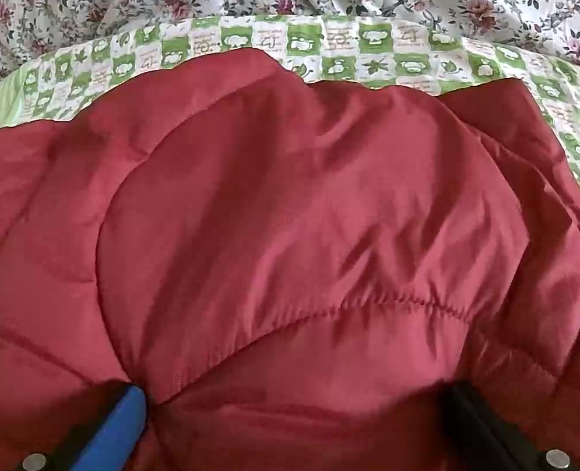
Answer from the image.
The range from the camera to the point at (182, 101) is 142 millimeters.
The range from the camera to the point at (417, 440) is 81 millimeters.
The range from the camera to the point at (14, 195) is 149 millimeters.
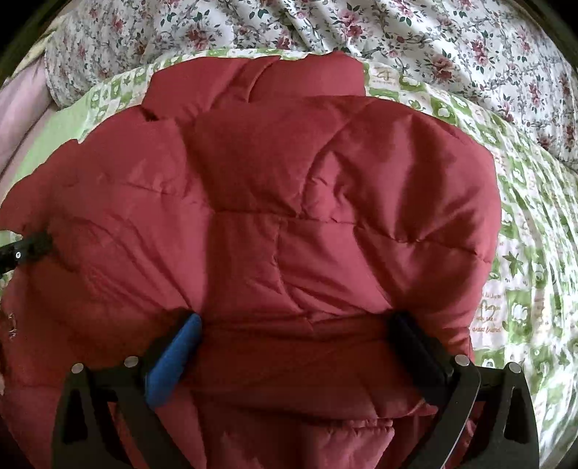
The range from the camera to the point at (374, 393) is 70 millimeters.
The range from the camera to the point at (317, 173) is 96 millimeters.
The range from the camera to the point at (228, 387) is 76 millimeters.
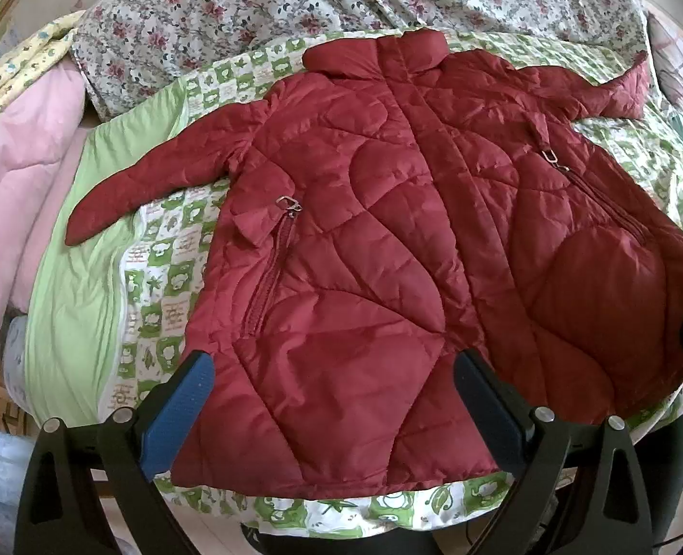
The range from the camera to the point at (525, 166) is 261 millimeters.
The range from the camera to the point at (427, 50) is 384 millimeters.
The range from the camera to the point at (246, 397) is 177 millimeters.
